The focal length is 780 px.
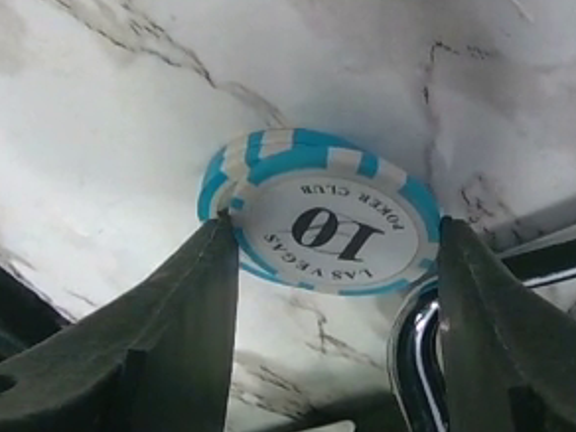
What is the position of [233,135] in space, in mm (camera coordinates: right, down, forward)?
(-10, -15, 145)

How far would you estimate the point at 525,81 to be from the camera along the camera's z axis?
0.123 meters

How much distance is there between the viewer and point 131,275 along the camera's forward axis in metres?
0.187

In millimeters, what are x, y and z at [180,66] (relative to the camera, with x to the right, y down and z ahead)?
(-18, -26, 135)

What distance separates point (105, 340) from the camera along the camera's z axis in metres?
0.093

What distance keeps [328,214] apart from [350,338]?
0.060 meters

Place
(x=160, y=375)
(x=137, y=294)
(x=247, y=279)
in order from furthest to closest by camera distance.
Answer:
(x=247, y=279) → (x=137, y=294) → (x=160, y=375)

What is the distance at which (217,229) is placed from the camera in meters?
0.137

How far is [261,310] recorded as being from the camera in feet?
0.621

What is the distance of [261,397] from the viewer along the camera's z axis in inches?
8.76

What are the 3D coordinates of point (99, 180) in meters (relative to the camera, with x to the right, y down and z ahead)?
(-0.038, -0.008, 0.163)

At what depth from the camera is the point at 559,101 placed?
0.411 ft

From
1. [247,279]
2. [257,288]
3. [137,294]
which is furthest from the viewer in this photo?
[257,288]

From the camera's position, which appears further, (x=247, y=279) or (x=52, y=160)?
(x=52, y=160)

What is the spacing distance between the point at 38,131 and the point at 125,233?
32 millimetres

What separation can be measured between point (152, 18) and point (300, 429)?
0.143 meters

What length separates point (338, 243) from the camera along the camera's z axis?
14.5 cm

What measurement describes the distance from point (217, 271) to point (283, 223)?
30mm

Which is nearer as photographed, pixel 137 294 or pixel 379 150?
pixel 137 294

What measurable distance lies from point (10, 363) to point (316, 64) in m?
0.067

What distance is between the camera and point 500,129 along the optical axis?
0.132 meters

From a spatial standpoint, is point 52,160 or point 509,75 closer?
point 509,75
